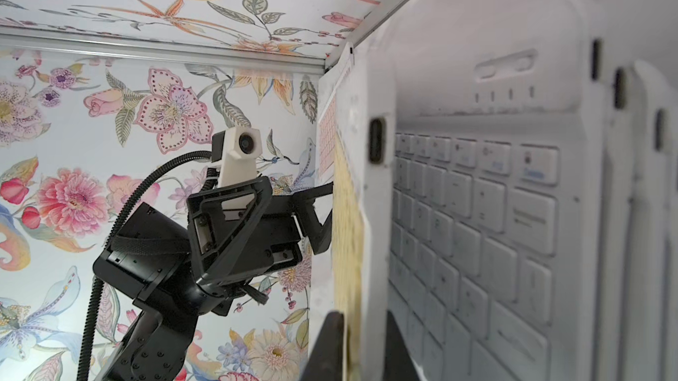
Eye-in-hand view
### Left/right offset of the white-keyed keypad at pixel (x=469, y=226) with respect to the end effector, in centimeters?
right: 3.9

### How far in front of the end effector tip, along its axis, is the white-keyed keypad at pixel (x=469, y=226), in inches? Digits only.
1.2

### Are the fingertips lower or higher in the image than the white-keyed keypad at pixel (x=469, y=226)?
lower

